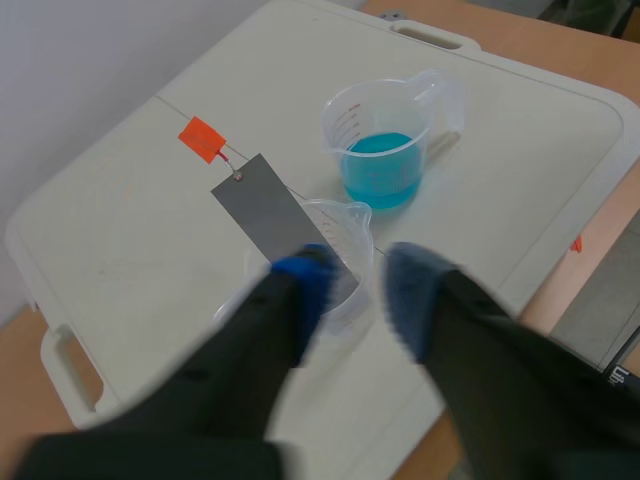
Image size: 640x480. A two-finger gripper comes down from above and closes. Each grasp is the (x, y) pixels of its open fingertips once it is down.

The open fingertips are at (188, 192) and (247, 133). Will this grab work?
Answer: Yes

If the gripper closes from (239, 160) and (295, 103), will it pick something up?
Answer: No

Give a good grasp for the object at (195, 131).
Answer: [[196, 181], [239, 144]]

